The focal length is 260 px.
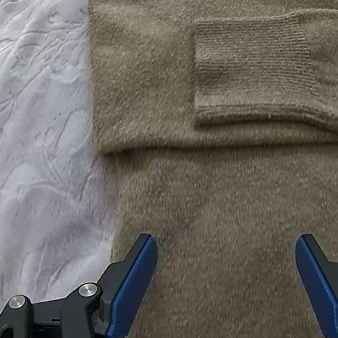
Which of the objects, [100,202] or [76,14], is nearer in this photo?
[100,202]

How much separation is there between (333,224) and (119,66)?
0.162 meters

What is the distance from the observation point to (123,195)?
0.149 metres

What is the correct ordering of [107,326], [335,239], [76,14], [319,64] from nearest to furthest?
[107,326] < [335,239] < [319,64] < [76,14]

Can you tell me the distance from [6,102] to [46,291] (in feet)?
0.473

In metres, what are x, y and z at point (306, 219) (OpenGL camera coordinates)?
(0.074, -0.029, -0.127)

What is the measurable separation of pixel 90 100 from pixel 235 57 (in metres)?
0.101

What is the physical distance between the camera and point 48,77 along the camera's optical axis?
18.0 centimetres

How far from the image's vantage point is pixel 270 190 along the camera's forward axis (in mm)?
136

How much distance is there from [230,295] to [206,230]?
0.039m

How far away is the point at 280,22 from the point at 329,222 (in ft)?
0.463

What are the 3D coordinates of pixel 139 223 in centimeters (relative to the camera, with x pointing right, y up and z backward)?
(-1.7, -3.0, -14.3)

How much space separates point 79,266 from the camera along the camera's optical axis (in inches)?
5.81

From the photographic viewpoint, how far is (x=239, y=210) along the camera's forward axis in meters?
0.137

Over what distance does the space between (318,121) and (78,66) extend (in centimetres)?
17.0

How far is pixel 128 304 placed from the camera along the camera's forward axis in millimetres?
81

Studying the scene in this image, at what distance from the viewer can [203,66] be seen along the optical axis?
151 millimetres

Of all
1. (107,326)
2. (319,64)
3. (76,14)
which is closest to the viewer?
(107,326)

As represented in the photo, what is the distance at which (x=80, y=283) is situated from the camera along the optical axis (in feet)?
0.475

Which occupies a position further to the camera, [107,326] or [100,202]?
[100,202]

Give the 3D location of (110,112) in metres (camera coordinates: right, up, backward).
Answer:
(-0.036, 0.033, -0.151)

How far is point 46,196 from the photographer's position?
159 millimetres

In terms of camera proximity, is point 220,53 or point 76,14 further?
point 76,14
